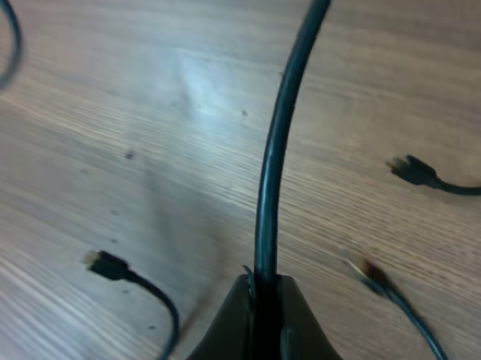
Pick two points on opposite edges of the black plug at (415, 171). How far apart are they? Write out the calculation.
Real span ≈ 3.3 cm
Opposite edges: (391, 159), (438, 183)
Span in the image = √((438 - 391)² + (183 - 159)²) = 53 px
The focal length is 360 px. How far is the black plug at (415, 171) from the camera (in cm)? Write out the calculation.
Distance = focal length · real span / span in the image = 360 · 3.3 / 53 = 22.4 cm
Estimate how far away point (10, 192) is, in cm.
34.5
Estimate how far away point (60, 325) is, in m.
0.305
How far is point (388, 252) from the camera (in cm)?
23.1
